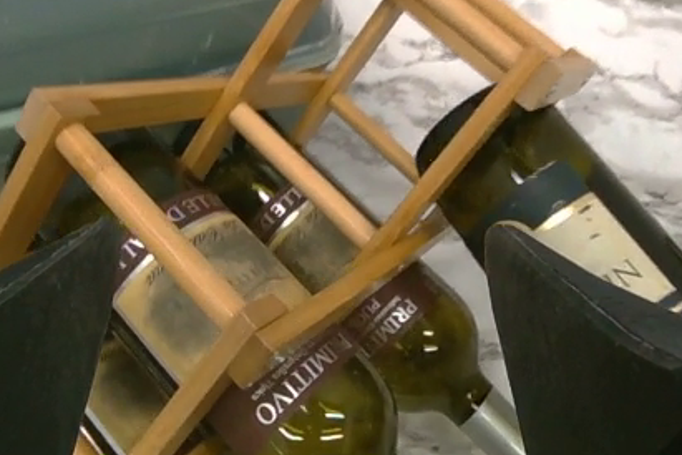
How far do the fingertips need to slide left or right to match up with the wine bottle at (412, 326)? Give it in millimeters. 48 mm to the right
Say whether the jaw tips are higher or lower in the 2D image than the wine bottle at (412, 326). higher
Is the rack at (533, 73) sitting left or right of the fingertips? right
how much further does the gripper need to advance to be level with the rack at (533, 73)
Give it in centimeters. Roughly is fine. 11 cm
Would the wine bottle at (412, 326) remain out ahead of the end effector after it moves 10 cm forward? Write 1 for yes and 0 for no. 0
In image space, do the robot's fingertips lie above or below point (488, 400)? above
